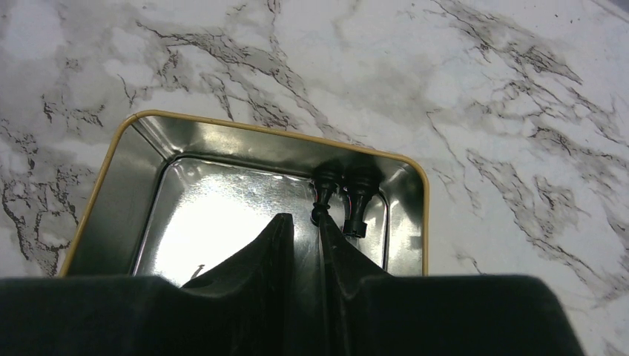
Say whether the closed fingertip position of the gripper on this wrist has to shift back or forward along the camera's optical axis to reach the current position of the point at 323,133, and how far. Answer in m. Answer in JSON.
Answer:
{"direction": "forward", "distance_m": 0.027}

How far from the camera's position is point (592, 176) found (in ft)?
0.613

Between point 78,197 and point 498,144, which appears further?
point 498,144

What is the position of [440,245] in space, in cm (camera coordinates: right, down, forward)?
(6.4, 3.4, 16.5)

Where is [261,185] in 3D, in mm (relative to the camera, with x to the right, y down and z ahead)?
(-27, 3, 162)

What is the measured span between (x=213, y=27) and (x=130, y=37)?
0.047 m

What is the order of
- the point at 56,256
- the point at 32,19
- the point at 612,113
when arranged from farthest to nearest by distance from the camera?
the point at 612,113 > the point at 32,19 > the point at 56,256

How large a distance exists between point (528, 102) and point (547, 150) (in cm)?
3.2

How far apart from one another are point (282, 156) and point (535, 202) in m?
0.143

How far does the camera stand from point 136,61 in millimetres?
178

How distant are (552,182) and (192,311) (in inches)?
8.17

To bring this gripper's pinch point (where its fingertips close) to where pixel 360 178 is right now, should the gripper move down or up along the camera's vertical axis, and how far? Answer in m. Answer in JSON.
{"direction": "up", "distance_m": 0.020}

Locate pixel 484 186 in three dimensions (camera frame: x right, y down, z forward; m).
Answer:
(0.093, 0.004, 0.178)

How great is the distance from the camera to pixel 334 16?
0.660 ft

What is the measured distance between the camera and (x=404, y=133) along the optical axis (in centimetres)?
18.2

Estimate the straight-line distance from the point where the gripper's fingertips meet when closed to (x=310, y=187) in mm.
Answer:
22

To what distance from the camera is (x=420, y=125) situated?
0.605ft

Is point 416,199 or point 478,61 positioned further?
point 478,61

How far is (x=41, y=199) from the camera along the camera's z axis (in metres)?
0.152

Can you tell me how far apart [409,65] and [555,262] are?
13.6 centimetres

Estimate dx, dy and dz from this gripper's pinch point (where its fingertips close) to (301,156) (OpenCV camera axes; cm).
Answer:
(-0.2, -3.0, 0.7)

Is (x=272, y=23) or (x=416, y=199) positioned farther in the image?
(x=272, y=23)

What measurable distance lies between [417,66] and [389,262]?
0.391ft

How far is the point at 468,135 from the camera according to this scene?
0.186 m

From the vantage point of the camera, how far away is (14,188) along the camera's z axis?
15.2 cm

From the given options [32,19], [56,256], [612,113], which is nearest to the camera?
[56,256]

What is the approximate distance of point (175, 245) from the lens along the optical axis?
0.495ft
